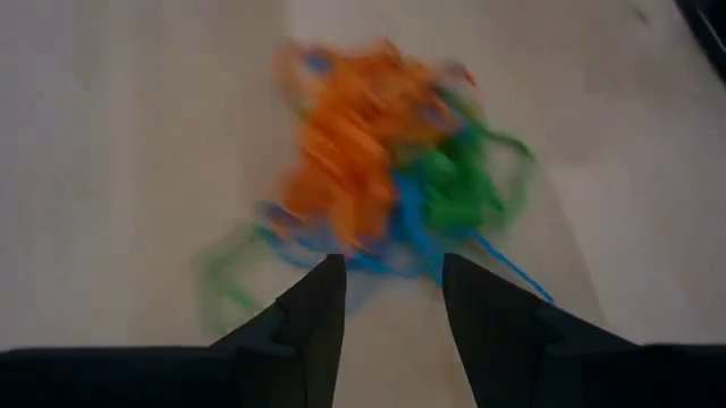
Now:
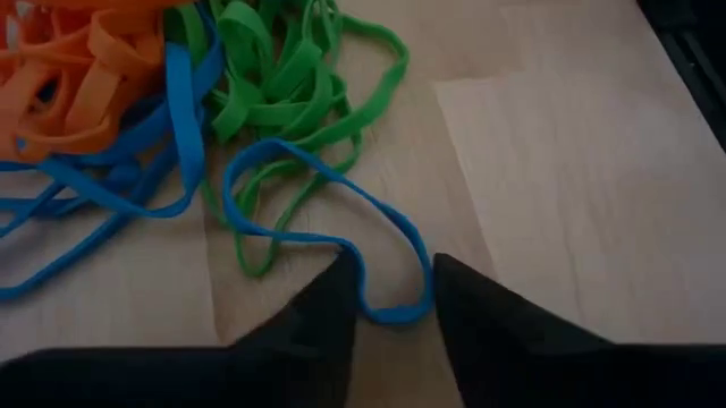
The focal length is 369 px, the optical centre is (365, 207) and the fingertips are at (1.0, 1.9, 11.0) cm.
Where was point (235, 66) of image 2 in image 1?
[435, 187]
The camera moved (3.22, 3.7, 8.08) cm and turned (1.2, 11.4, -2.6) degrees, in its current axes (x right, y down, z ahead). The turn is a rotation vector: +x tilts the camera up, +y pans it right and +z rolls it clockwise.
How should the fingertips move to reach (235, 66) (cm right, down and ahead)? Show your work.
Same point in image 1: (435, 187)
Lens distortion: small
Corrected for the turn = (435, 187) rotated by (-1.2, -11.4, 2.6) degrees = (361, 197)
Parallax in y = 197 - 66 = 131 px
Pixels from centre = 197 - 207 = -10 px
Depth = (focal length · move down - pixels from centre · move ahead) / parallax = (369 · 3.7 - (-10) · 8.08) / 131 = (1365.3 - (-80.8)) / 131 = 1446.1 / 131 = 11.0 cm
Right of the camera = (x - centre x) · depth / focal length = (235 - 365) · 11.0 / 369 = -3.9 cm
Down from the camera = (y - centre y) · depth / focal length = (66 - 207) · 11.0 / 369 = -4.2 cm
From the fingertips = (right, down, depth) - fingertips = (-3.9, -4.2, 11.0) - (1.0, 1.9, 11.0) = (-4.9, -6.1, 0.0) cm
Between the fingers? no
